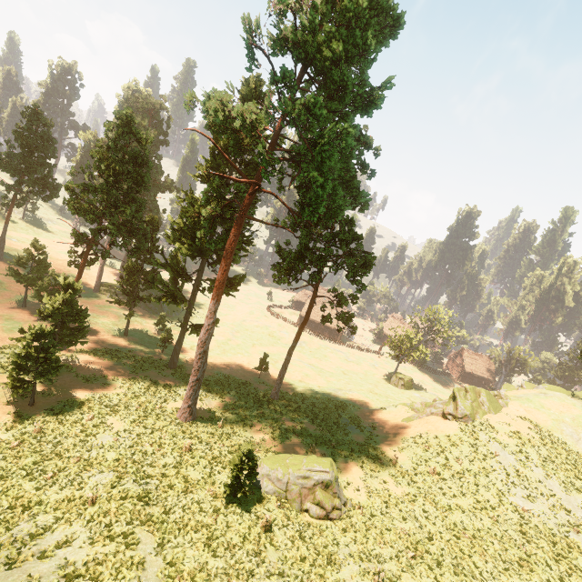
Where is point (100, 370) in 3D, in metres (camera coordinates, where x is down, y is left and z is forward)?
(7.82, 18.72, 28.59)

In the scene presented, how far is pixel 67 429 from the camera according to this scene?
64.0ft

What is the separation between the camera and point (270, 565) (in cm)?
1312

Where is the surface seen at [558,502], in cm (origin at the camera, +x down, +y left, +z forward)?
(1454, -1842, 2002)

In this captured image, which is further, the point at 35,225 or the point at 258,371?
the point at 35,225

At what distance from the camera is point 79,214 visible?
2823 cm

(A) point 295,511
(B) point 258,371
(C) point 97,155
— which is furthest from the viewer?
(B) point 258,371

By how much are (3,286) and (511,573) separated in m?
60.3

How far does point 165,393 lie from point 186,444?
8932 millimetres

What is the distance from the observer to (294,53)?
19.2m

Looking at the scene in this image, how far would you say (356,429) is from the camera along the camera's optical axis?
97.5 ft

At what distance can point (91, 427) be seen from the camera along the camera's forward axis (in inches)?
801

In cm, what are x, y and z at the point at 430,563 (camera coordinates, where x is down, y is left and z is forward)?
(1484, -761, 1586)

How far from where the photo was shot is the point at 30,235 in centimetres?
6256

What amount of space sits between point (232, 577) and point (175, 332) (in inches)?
1572

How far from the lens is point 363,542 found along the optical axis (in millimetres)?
16453

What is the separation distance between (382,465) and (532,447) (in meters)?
12.6

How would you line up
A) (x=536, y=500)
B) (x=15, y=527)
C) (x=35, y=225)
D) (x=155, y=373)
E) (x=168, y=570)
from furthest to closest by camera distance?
(x=35, y=225), (x=155, y=373), (x=536, y=500), (x=15, y=527), (x=168, y=570)

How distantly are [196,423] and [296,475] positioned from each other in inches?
402

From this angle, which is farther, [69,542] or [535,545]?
[535,545]

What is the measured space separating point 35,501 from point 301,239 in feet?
85.6

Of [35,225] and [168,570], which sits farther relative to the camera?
[35,225]

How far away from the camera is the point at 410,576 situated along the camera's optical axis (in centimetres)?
1490
